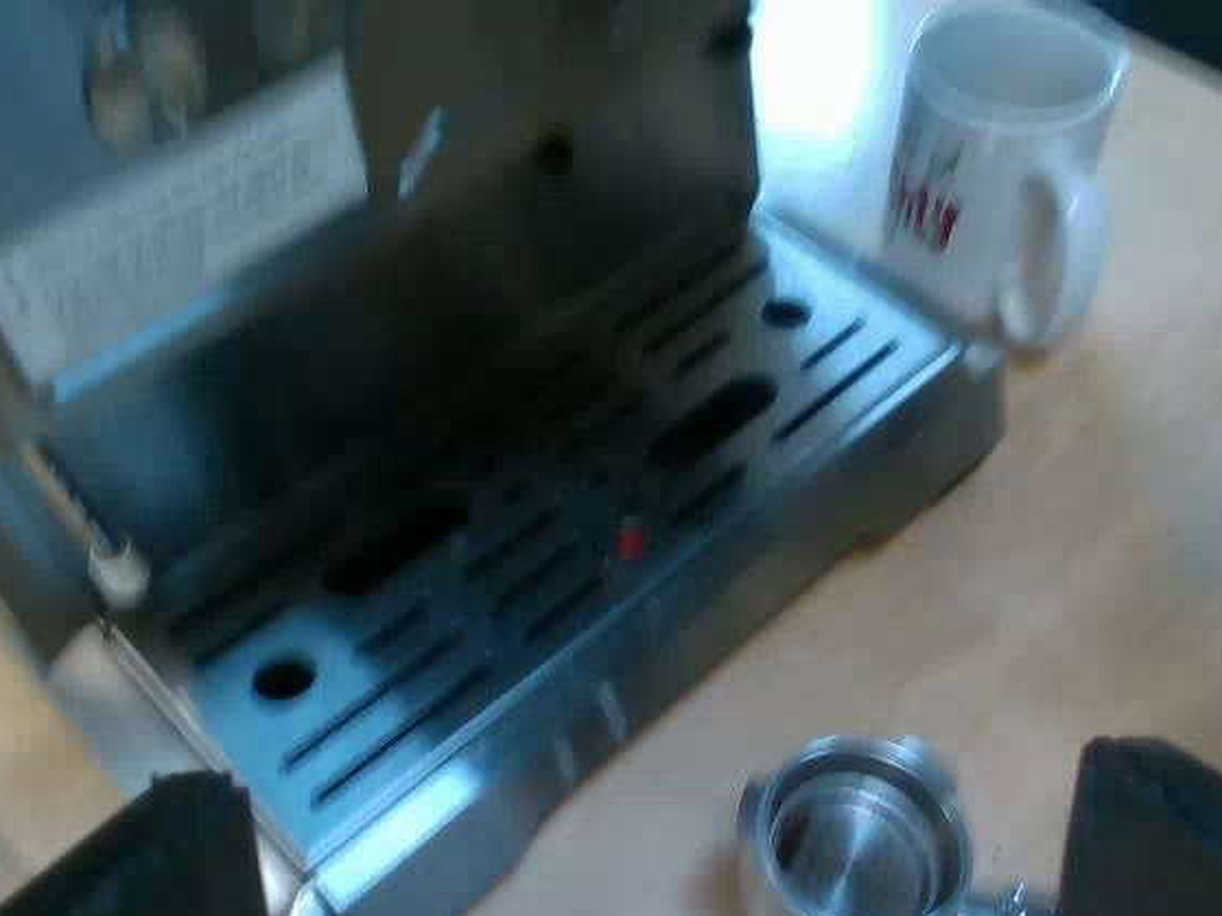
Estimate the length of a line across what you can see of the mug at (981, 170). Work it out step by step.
True size ≈ 8.1 cm
Endpoints: (895, 159), (1096, 185)
Apparent size = √((1096 - 895)² + (185 - 159)²) = 203 px
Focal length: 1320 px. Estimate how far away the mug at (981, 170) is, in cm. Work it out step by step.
Distance = focal length · true size / apparent size = 1320 · 8.1 / 203 = 52.7 cm
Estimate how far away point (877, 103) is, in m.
0.653
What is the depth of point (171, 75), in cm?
20.7
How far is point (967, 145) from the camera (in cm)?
49.7
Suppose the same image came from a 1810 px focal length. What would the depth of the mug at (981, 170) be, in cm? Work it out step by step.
Distance = focal length · true size / apparent size = 1810 · 8.1 / 203 = 72.2 cm
